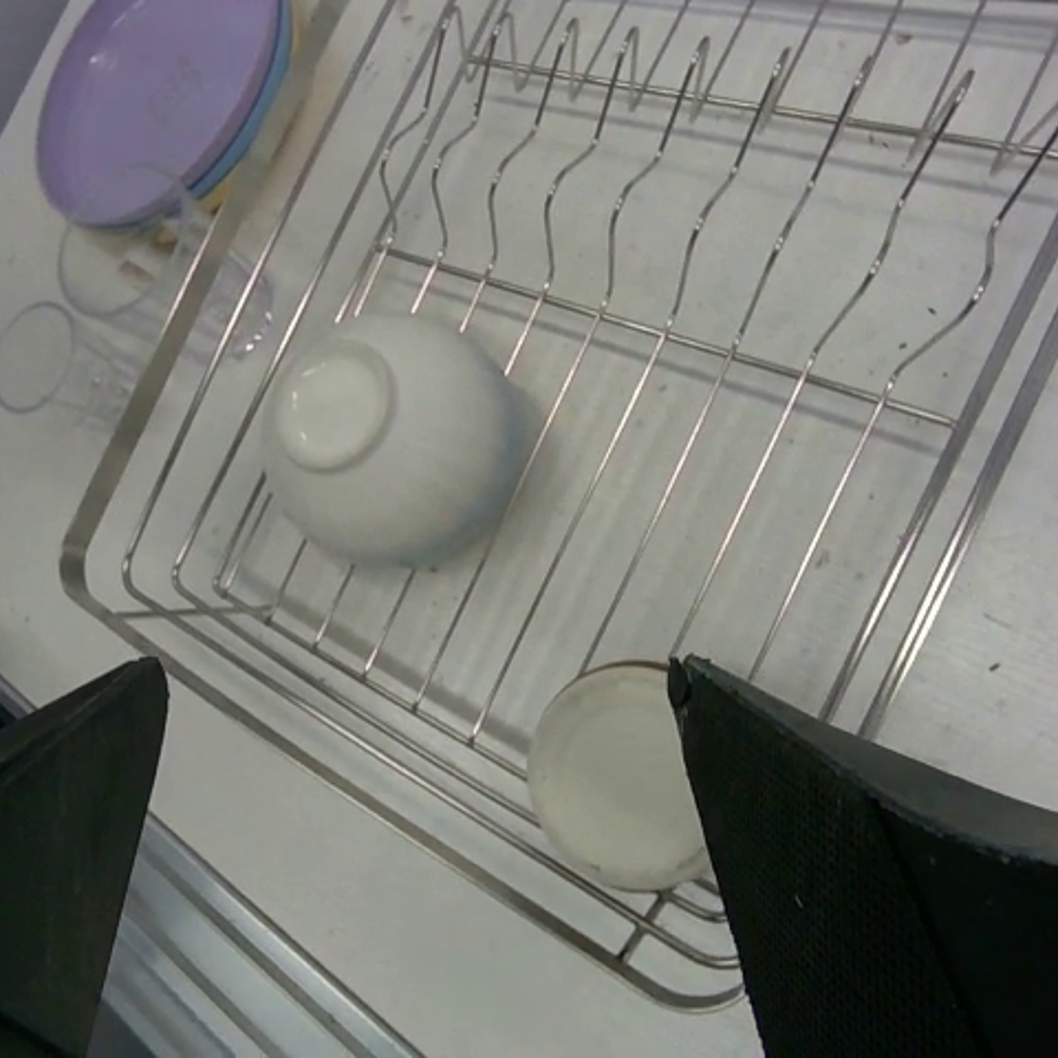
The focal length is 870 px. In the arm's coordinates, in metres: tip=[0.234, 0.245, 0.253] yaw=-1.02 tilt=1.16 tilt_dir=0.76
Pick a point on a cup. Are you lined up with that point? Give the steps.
Cup: pixel (624, 776)
Spot straight below the gripper: (600, 692)
Error right in the image ≈ 0.006 m
Error up in the image ≈ -0.025 m
Image right, in the arm's axes = (cos(yaw), sin(yaw)) = (cos(-1.02), sin(-1.02)) = (0.523, -0.852)
Image up, in the arm's axes = (-sin(yaw), cos(yaw)) = (0.852, 0.523)
Move = error right × image right + error up × image up = 0.006 × (0.523, -0.852) + (-0.025) × (0.852, 0.523) = (-0.018, -0.018) m
Target = tip + move = (0.234, 0.245) + (-0.018, -0.018) = (0.216, 0.227) m
Distance to move = √((-0.018)² + (-0.018)²) = 0.025 m
Lined up (within 0.02 m)? 0.025 ≥ 0.02, so no
